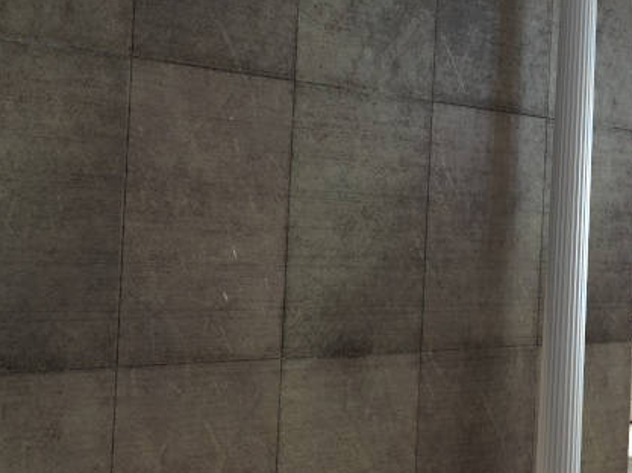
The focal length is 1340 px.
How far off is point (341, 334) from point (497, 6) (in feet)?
5.25

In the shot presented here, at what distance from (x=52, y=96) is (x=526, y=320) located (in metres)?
2.55

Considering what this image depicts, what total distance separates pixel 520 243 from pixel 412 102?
0.91 meters

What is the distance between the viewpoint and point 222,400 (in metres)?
4.68

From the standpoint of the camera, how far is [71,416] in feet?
14.0

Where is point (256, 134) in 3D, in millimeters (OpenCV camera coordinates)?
(-208, -361, 4740)

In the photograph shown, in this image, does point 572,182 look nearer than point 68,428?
No

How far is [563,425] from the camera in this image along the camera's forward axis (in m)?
5.59

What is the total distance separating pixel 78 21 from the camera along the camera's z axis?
4211 millimetres

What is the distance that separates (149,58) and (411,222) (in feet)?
4.60

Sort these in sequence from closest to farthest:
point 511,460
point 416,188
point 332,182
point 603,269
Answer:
point 332,182 → point 416,188 → point 511,460 → point 603,269

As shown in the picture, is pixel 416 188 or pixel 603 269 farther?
pixel 603 269

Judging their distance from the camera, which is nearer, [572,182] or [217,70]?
[217,70]

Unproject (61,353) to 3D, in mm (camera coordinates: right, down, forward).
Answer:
(-791, 364, 4223)

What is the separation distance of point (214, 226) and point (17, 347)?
2.76ft

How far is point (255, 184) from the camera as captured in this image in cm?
475

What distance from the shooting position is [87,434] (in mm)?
4301

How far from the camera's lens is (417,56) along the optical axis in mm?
5304

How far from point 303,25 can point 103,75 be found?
0.90 m

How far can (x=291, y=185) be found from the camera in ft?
16.0

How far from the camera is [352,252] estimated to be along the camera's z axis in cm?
510

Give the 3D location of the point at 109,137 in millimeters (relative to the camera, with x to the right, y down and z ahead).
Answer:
(-658, -318, 4314)

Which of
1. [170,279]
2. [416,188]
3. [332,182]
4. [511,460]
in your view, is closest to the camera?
[170,279]
